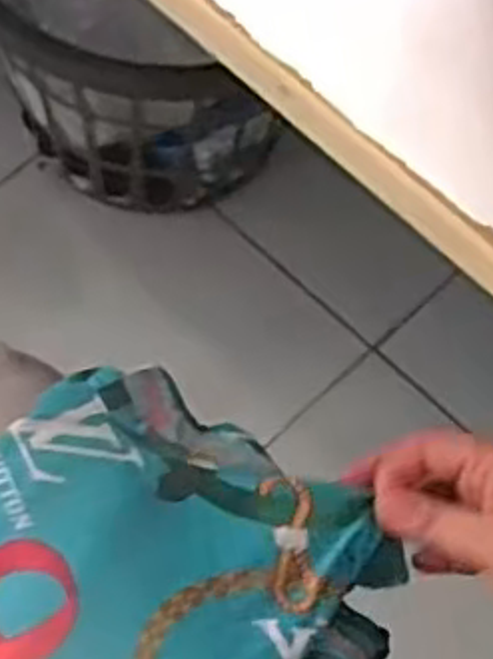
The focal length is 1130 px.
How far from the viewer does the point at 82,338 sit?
1085 millimetres

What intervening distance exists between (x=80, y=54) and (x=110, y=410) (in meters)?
0.531

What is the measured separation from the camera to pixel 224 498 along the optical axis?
0.485 metres

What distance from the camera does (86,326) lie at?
42.86 inches

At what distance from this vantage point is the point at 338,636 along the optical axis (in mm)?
486

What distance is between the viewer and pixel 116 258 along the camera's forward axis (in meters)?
1.127

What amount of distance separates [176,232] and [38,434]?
68.9cm

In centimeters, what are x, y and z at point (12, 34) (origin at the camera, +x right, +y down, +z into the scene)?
(-19.6, -24.4, 97.1)

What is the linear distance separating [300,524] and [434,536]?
56 mm

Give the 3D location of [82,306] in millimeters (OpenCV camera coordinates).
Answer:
(-159, -22, 1096)

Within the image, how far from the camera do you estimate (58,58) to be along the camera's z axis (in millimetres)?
969

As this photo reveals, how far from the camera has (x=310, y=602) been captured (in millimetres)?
465

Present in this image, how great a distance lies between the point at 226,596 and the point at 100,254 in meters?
0.699

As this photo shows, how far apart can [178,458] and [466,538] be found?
0.416ft

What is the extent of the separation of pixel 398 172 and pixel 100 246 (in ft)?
2.453

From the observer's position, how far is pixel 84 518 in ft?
1.524

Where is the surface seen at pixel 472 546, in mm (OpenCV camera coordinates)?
(92, 89, 462)

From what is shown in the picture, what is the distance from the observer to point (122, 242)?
1.135m
